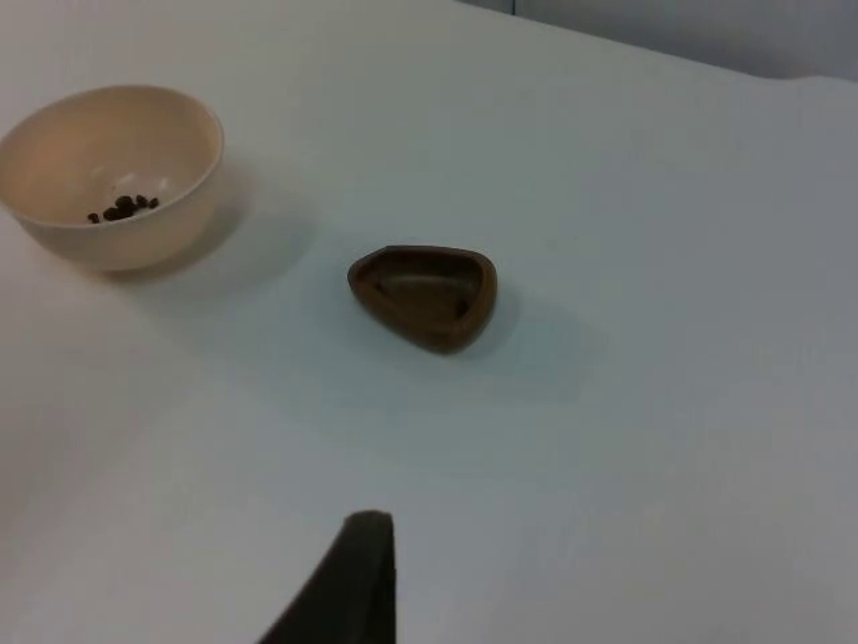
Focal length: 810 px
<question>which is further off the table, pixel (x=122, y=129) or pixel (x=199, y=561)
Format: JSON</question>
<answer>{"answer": "pixel (x=122, y=129)"}</answer>
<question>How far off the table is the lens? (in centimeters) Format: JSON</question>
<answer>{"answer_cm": 38.5}</answer>
